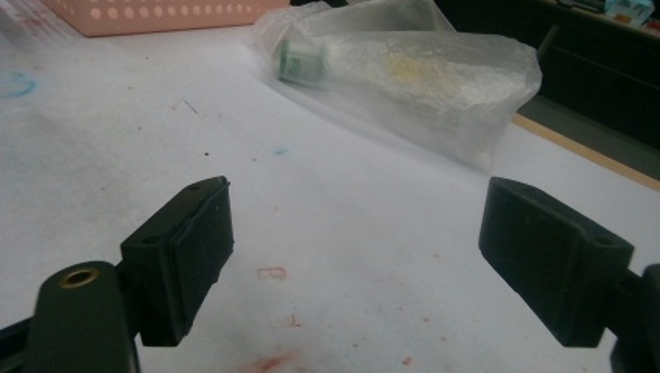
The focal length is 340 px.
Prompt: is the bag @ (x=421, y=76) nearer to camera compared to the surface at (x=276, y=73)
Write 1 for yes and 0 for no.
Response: 1

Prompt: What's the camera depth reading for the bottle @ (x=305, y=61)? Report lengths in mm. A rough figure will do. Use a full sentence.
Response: The bottle @ (x=305, y=61) has a depth from the camera of 318 mm.

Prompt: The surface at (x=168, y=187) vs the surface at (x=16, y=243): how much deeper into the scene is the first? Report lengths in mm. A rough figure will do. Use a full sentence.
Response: Behind the surface at (x=16, y=243), at a greater camera distance, sits the surface at (x=168, y=187), by 46 mm.

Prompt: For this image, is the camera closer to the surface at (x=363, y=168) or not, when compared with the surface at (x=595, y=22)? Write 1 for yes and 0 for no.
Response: 1

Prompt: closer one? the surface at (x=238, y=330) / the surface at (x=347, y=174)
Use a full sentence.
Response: Comparing the surface at (x=238, y=330) with the surface at (x=347, y=174), the nearer to the camera is the surface at (x=238, y=330).

